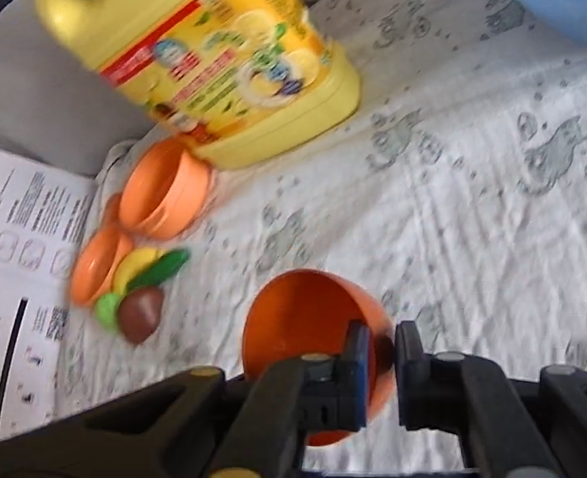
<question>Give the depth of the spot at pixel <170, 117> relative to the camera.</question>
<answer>~37.5 cm</answer>
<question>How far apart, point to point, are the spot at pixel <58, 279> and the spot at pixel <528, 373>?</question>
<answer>~58.4 cm</answer>
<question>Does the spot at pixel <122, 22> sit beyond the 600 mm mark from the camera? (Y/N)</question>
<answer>N</answer>
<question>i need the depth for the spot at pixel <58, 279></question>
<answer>~61.8 cm</answer>
